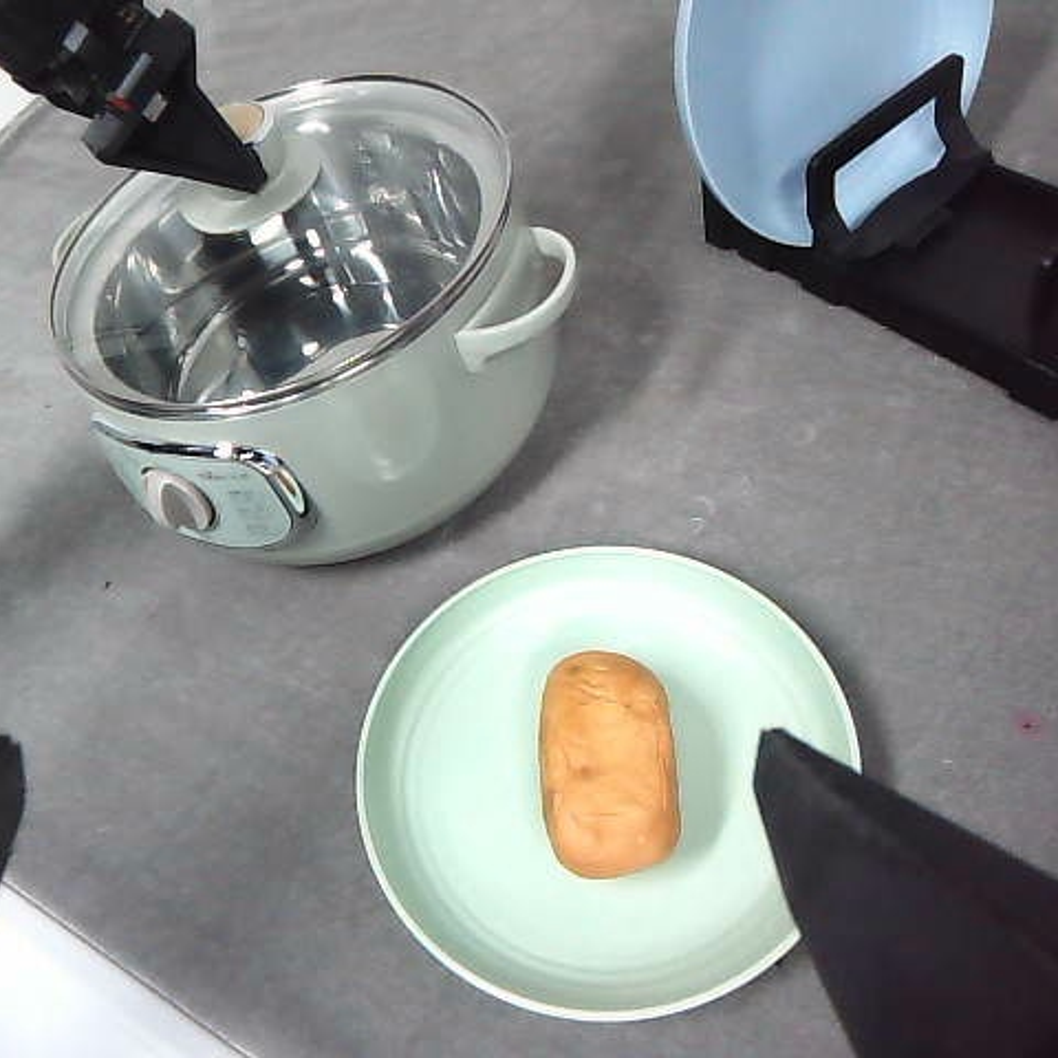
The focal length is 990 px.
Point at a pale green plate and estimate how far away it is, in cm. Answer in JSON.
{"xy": [651, 942], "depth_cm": 37.4}
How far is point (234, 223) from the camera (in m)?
0.461
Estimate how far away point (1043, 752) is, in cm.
37.9
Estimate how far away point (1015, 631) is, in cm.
40.9
